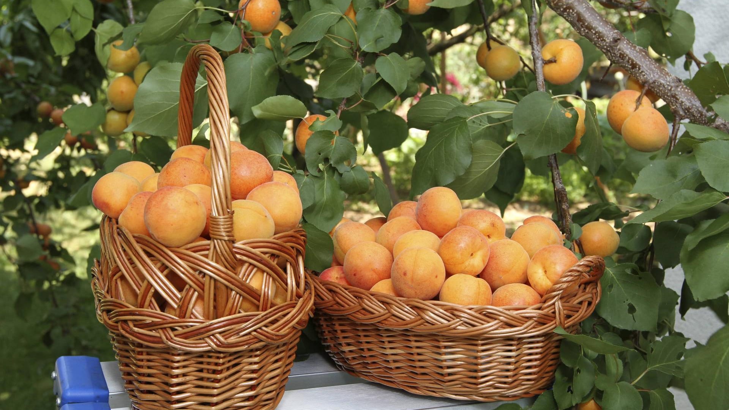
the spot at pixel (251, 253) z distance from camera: 725mm
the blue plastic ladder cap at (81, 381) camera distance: 786mm
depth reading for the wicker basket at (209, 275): 706mm
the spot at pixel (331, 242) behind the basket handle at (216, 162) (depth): 150mm
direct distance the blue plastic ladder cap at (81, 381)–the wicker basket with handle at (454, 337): 335mm
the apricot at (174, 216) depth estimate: 700mm
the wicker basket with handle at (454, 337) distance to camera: 772mm
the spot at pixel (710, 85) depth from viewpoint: 876mm
